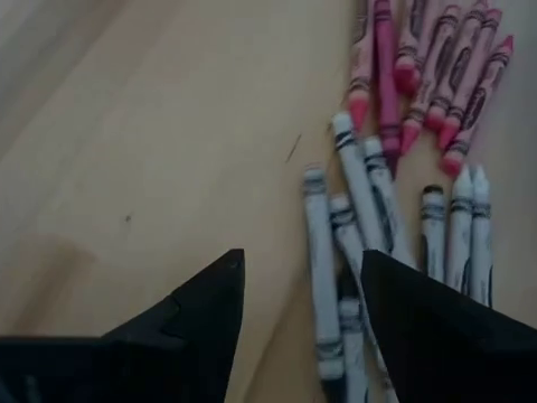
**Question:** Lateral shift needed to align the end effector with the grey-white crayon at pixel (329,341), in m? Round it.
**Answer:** right by 0.01 metres

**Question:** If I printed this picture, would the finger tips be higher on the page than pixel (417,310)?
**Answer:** yes

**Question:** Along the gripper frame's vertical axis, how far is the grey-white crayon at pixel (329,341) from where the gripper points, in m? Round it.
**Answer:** down by 0.04 metres

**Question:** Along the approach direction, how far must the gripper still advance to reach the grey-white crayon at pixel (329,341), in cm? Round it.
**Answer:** roughly 1 centimetre

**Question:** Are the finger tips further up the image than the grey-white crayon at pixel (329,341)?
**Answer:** yes

